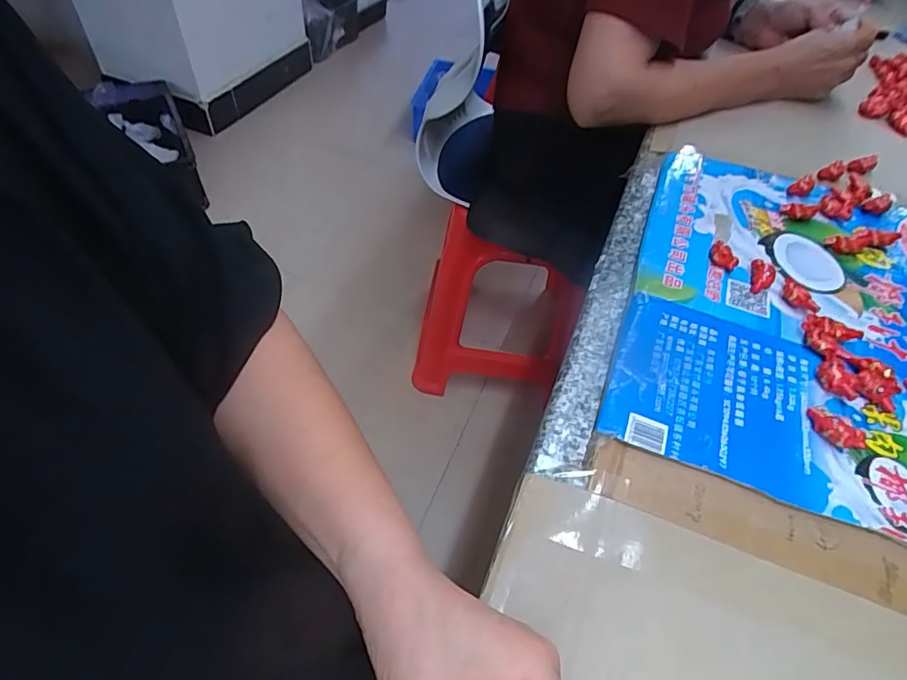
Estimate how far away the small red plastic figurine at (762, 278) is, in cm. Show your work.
Edge pixels: (757, 259), (757, 294)
True size ~ 3.0 cm
Size in the image = 294 - 259 = 35 px
Focal length ~ 520 px
Distance = focal length * true size / size in the image = 520 * 3.0 / 35 = 44.6 cm
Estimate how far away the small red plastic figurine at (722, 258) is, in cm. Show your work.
Edge pixels: (710, 247), (737, 265)
True size ~ 2.8 cm
Size in the image = sqrt((737 - 710)**2 + (265 - 247)**2) = 32 px
Distance = focal length * true size / size in the image = 520 * 2.8 / 32 = 45.5 cm
